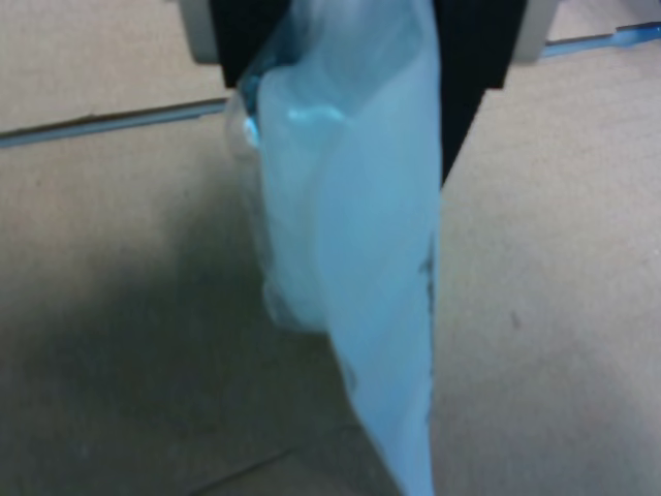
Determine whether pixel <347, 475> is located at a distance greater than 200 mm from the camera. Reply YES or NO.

NO

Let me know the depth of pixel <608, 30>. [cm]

Roughly 20.0 cm

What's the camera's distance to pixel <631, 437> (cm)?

Roughly 11.3 cm

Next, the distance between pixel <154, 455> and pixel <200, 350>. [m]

Roughly 0.018 m

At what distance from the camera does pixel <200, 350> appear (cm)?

Roughly 10.5 cm

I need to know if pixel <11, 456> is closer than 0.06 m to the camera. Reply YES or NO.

NO

